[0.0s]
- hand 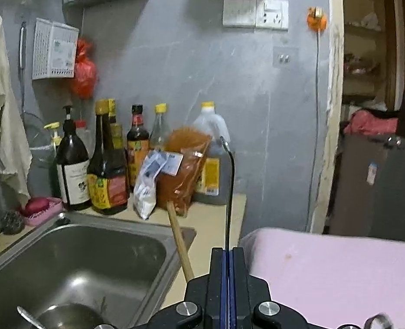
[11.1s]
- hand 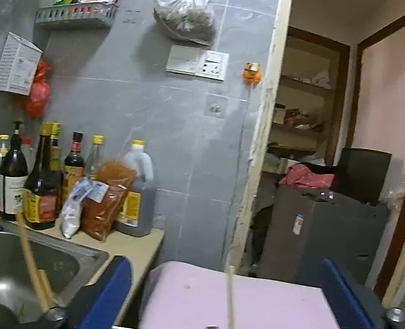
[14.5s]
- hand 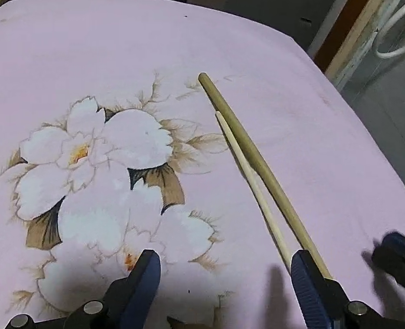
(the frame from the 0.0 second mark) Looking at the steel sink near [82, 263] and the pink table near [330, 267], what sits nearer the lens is the pink table.
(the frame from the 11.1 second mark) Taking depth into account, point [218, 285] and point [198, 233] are 293 mm apart.
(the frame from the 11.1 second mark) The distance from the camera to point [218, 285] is 499 mm.
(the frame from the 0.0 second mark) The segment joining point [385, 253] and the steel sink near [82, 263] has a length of 677 mm.
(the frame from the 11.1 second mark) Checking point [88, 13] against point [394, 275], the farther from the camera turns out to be point [394, 275].
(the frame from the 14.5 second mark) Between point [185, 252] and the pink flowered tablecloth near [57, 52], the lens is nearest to point [185, 252].
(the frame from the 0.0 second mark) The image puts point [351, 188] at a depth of 1287 mm.
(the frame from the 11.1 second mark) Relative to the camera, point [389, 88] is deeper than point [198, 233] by 532 mm.
